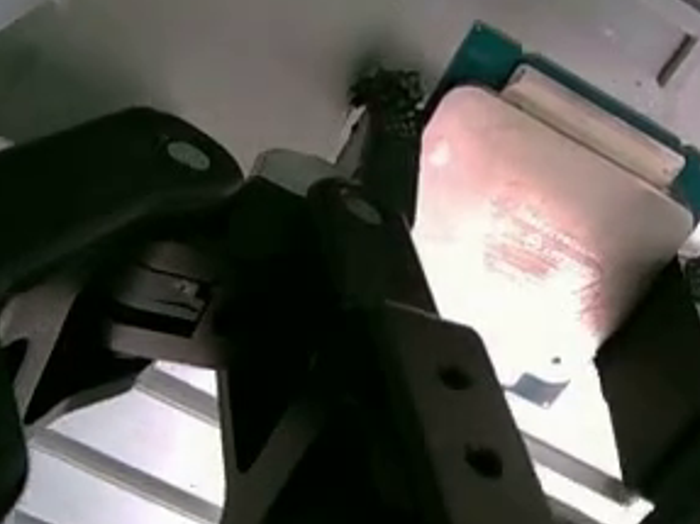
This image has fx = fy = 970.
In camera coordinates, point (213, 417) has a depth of 29.4 centimeters.
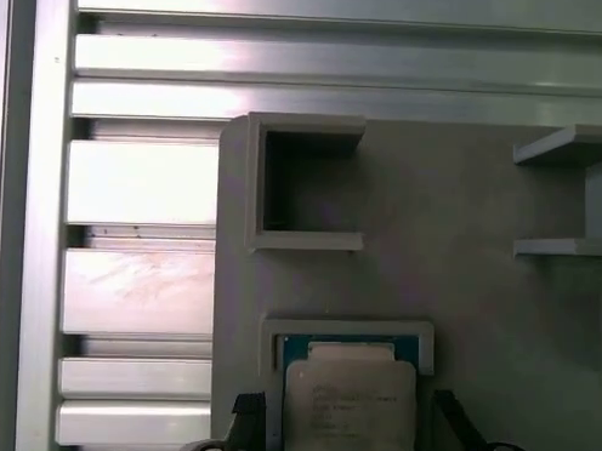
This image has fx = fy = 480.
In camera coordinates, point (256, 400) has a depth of 14.6 centimeters.
